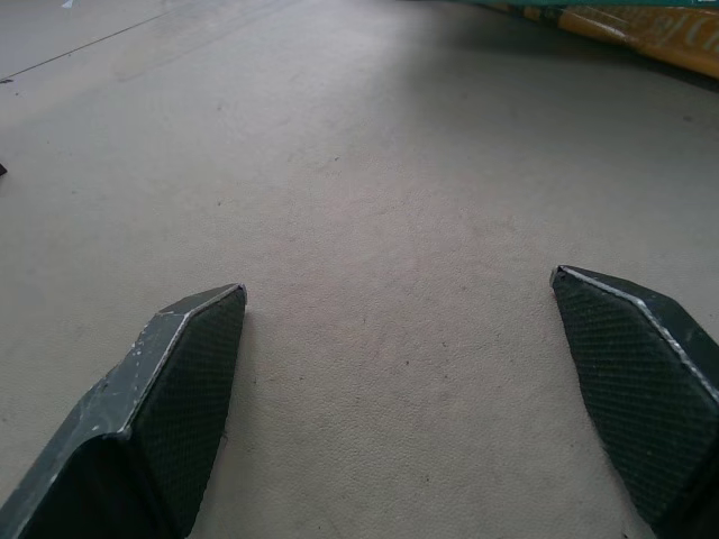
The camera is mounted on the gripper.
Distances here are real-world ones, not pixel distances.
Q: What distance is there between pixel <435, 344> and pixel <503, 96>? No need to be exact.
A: 10 centimeters
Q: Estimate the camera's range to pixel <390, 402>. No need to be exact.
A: 9 centimeters
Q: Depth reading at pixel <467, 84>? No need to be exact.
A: 16 centimeters
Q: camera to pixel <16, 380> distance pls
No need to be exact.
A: 10 centimeters
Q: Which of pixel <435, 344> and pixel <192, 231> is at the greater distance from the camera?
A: pixel <192, 231>
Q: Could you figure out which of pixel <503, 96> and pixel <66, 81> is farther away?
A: pixel <66, 81>
